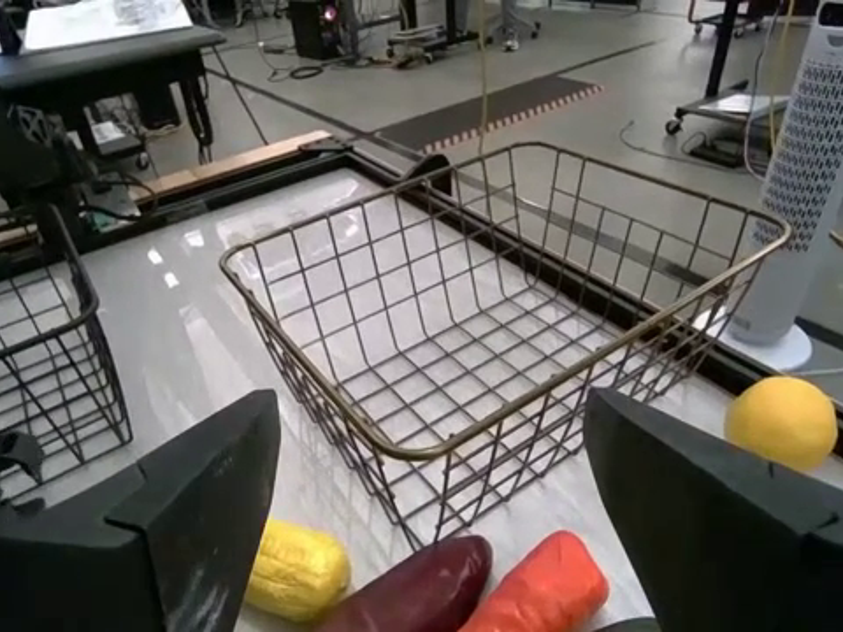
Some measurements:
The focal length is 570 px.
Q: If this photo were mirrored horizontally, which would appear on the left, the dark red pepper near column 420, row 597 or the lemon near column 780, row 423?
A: The lemon
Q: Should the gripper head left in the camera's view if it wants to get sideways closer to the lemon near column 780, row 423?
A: No
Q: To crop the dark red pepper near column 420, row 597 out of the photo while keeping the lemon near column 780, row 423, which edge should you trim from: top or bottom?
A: Bottom
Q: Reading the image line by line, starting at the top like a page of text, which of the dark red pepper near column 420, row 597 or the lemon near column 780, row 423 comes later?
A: The dark red pepper
